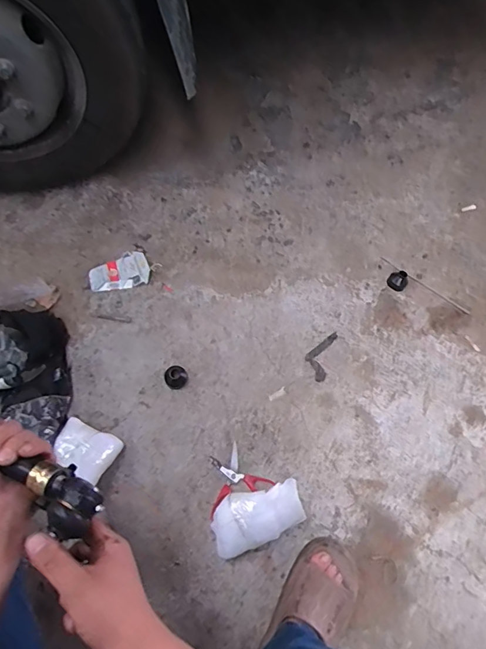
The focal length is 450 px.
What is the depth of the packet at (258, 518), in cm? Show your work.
Endpoints: (212, 531), (302, 505)
Physical size ≈ 16.2 cm
Apparent size = √((302 − 212)² + (531 − 505)²) = 94 px
Depth = focal length × physical size ÷ apparent size = 450 × 16.2 ÷ 94 = 77.6 cm
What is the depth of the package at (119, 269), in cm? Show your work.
Endpoints: (88, 282), (149, 264)
Physical size ≈ 13.5 cm
Apparent size = √((149 − 88)² + (282 − 264)²) = 64 px
Depth = focal length × physical size ÷ apparent size = 450 × 13.5 ÷ 64 = 94.9 cm
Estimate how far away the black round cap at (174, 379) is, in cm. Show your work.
Endpoints: (176, 365), (176, 390)
Physical size ≈ 5.0 cm
Apparent size = 390 − 365 = 25 px
Depth = focal length × physical size ÷ apparent size = 450 × 5.0 ÷ 25 = 90.0 cm
